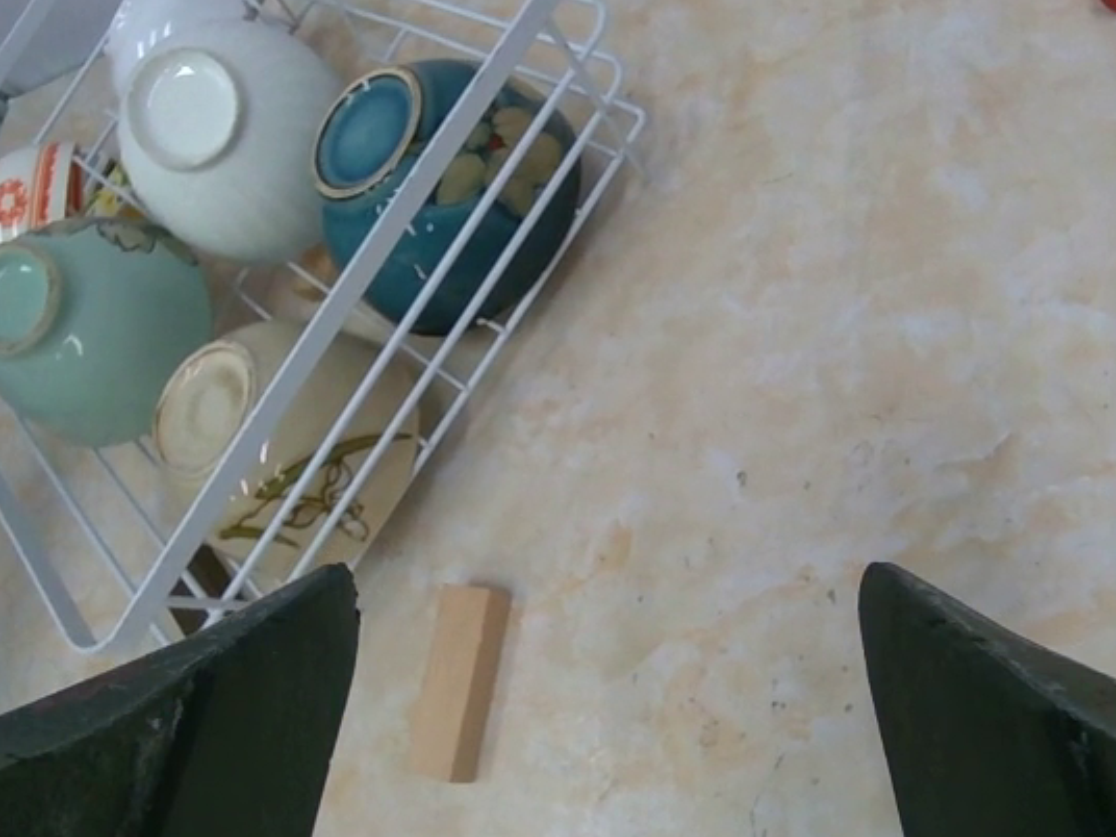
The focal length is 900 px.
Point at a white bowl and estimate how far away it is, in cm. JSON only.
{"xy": [230, 96], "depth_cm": 40.2}
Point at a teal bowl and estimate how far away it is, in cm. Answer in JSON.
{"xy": [82, 309], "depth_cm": 40.4}
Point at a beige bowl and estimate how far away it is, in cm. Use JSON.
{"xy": [217, 386], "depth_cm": 36.3}
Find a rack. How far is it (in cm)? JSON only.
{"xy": [334, 1], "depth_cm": 56.2}
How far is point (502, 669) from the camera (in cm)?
36.1
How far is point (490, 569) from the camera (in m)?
0.380
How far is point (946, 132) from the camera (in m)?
0.341
